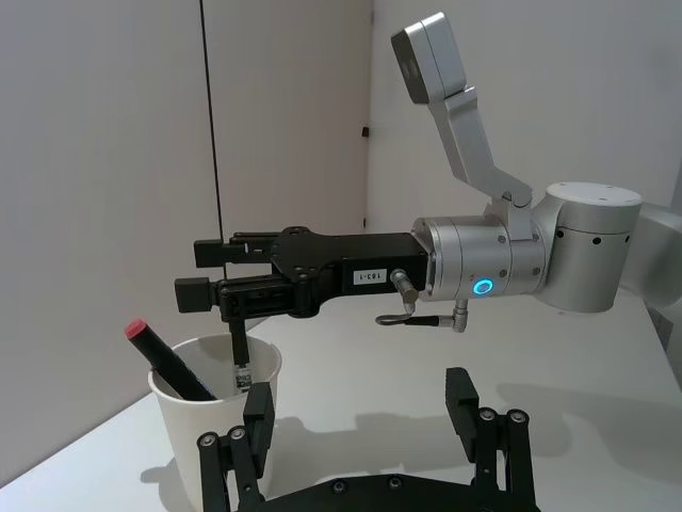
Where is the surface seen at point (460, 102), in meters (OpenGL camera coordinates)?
(0.068, 0.084, -0.239)

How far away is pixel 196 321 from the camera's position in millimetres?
479

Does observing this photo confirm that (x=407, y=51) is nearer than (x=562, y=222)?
Yes

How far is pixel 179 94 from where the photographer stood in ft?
1.371

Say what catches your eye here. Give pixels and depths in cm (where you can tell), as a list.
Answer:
- red cap [135,329]: 25.9 cm
- pen holder [193,438]

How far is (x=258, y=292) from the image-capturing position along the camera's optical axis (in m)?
0.229

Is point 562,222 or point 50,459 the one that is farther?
point 50,459

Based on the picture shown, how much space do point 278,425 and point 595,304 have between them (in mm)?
289

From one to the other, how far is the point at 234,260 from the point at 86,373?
0.636 feet

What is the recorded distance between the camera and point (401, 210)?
0.834 meters

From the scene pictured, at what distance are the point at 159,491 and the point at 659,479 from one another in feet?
1.373

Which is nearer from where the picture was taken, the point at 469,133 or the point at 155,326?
the point at 469,133

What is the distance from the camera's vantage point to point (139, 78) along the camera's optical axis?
1.232ft

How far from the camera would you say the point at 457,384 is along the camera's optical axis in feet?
0.540

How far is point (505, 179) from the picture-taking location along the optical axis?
26.2cm

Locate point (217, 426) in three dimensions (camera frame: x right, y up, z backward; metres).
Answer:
(-0.077, -0.109, -0.258)

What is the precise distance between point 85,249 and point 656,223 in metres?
0.436

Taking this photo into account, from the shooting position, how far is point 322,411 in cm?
42.2
